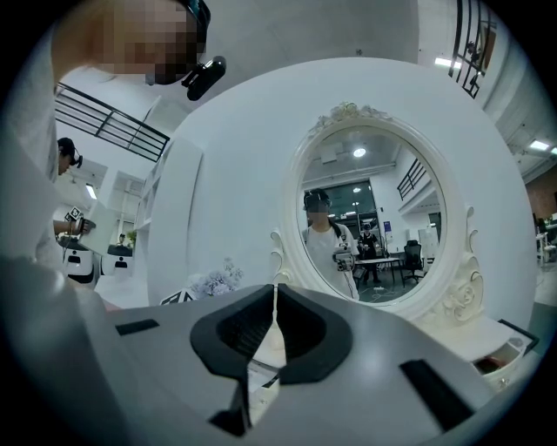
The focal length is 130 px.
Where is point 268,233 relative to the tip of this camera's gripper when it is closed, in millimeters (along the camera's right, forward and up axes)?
(-34, 372, 3)

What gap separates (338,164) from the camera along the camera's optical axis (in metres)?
0.419

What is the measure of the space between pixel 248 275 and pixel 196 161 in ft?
3.060

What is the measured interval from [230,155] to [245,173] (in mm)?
237

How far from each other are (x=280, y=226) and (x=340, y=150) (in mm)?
344

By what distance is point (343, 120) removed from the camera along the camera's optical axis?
0.370 meters

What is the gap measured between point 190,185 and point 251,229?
663 mm

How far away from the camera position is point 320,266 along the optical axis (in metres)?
0.355

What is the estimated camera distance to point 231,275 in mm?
342

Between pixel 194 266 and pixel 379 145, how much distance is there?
41.89 inches

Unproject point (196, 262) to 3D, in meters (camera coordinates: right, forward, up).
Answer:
(-0.482, 0.667, -0.245)

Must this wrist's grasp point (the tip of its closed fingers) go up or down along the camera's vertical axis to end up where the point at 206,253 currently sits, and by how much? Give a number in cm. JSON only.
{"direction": "down", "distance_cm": 12.1}

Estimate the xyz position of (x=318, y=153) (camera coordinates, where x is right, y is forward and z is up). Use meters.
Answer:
(0.137, 0.429, 0.237)

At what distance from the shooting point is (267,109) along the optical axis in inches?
26.30

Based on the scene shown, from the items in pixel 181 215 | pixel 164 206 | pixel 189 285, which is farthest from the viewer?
pixel 181 215

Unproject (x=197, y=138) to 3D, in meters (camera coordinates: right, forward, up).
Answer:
(-0.881, 1.138, 0.869)

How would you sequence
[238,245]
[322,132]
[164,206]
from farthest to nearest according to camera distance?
[164,206] > [238,245] > [322,132]

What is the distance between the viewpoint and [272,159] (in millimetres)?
545

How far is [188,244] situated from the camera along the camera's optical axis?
0.746m

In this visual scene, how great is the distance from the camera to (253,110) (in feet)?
2.428

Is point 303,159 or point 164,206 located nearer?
point 303,159

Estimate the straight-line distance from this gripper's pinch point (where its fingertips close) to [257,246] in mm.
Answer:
394

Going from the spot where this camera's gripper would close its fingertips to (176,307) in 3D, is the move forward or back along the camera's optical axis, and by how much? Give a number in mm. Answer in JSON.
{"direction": "back", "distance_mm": 57}

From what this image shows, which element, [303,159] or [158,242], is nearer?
[303,159]

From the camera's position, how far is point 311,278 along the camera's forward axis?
1.083 feet

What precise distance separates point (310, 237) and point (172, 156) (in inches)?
39.92

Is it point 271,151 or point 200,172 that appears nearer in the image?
point 271,151
